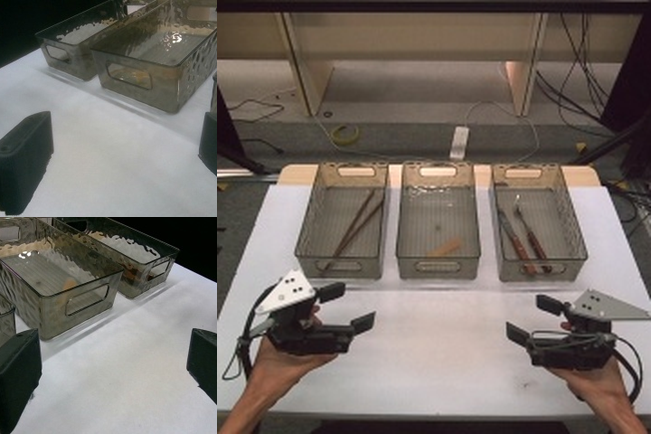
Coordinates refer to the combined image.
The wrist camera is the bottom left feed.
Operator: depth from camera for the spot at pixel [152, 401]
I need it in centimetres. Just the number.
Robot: 23.8
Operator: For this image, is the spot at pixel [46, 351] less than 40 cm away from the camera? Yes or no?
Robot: yes
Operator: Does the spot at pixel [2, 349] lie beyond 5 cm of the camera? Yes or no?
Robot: yes
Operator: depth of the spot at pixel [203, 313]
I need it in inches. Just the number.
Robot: 16.1
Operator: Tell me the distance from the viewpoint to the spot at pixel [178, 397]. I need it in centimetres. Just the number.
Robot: 24.9
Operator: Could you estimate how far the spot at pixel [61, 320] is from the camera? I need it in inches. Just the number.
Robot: 10.5
